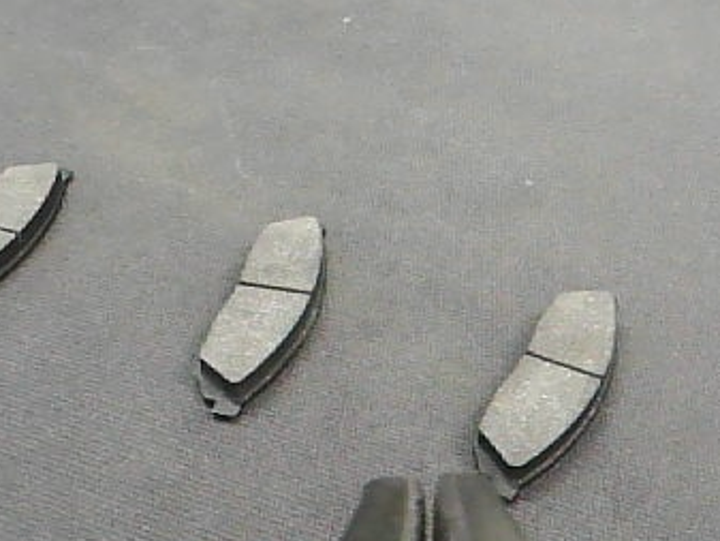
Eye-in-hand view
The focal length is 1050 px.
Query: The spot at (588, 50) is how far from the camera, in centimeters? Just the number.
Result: 60
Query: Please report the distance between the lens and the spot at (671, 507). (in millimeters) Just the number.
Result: 372
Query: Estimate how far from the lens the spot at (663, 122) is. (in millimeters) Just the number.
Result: 547
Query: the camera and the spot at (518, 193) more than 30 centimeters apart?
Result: yes
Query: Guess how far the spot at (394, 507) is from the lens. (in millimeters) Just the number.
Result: 111
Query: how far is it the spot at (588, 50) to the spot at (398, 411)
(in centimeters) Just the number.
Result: 29
